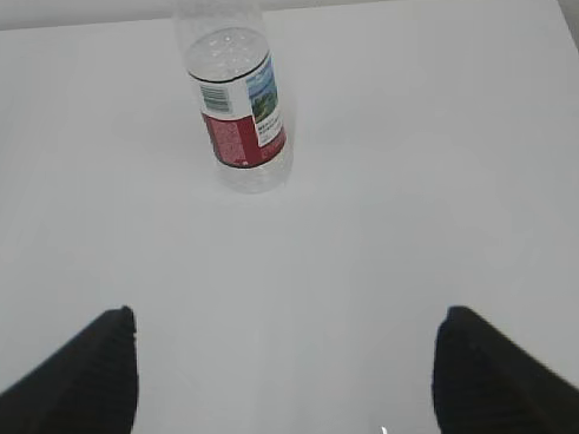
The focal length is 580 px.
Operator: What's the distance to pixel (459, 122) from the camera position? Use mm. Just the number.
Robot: 515
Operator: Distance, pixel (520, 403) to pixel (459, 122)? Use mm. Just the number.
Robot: 461
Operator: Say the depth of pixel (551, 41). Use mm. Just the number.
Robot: 567
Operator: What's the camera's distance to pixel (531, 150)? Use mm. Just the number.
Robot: 484
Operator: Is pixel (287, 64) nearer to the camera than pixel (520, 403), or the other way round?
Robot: pixel (520, 403)
